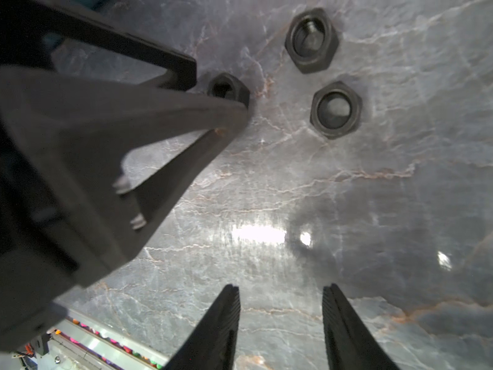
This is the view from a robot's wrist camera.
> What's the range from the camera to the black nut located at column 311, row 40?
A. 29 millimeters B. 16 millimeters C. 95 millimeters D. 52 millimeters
C
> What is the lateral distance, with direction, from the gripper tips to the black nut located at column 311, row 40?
right by 14 millimeters
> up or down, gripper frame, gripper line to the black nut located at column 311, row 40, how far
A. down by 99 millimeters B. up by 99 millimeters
B
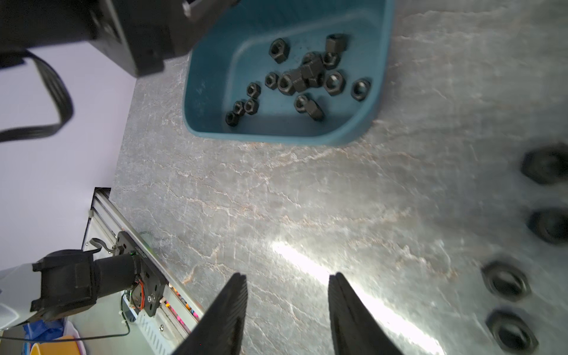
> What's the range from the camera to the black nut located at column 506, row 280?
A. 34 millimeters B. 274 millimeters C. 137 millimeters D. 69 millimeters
C
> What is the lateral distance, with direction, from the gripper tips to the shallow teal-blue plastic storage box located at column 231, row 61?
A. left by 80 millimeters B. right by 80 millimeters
A
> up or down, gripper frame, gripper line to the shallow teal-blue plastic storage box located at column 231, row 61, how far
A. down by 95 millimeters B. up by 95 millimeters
B
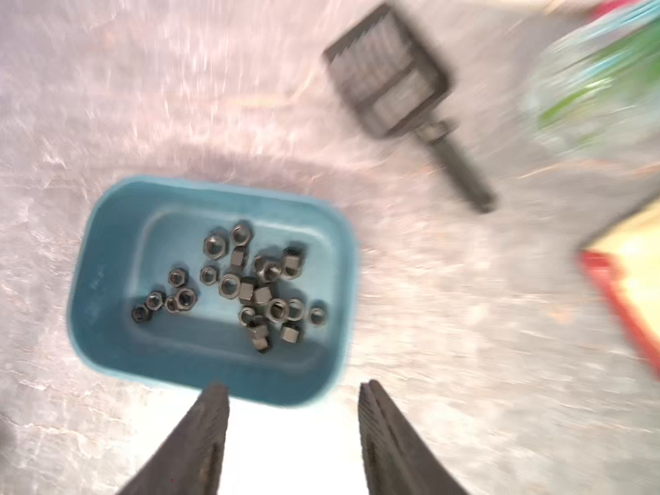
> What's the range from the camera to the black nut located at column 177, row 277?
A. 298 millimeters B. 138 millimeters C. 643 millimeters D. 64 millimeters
A
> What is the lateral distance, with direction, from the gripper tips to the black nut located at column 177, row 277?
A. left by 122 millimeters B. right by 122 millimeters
A
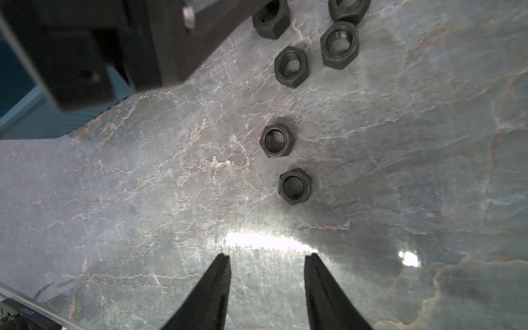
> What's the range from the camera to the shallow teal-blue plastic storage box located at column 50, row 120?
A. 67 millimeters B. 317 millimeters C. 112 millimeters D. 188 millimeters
D
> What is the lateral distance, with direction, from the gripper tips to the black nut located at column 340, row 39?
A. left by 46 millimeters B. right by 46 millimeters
B
